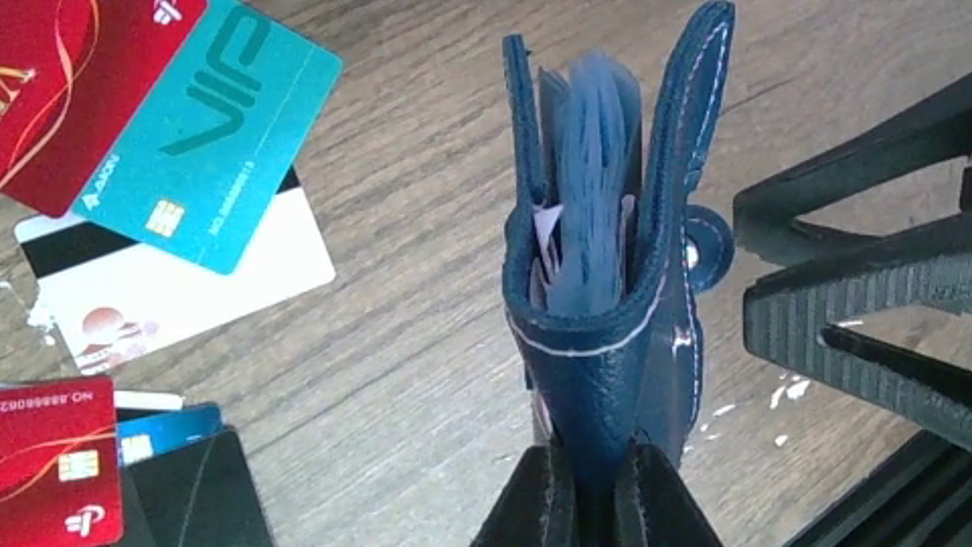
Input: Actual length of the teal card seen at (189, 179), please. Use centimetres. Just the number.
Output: 8.5
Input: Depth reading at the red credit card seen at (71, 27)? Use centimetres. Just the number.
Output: 24.7
